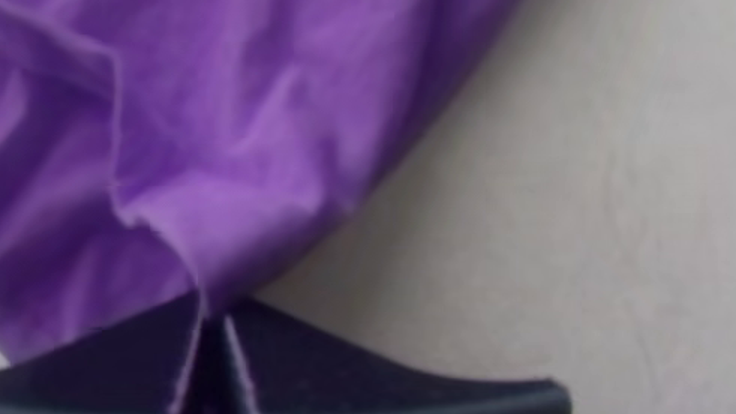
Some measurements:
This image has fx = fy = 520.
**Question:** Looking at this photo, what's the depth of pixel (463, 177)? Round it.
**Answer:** Approx. 0.14 m

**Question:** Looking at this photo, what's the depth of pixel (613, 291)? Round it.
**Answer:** Approx. 0.14 m

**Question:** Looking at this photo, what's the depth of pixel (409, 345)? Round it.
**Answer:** Approx. 0.13 m

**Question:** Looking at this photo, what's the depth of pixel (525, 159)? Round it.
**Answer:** Approx. 0.14 m

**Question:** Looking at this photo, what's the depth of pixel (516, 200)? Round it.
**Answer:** Approx. 0.14 m

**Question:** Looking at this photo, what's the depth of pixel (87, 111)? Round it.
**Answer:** Approx. 0.12 m

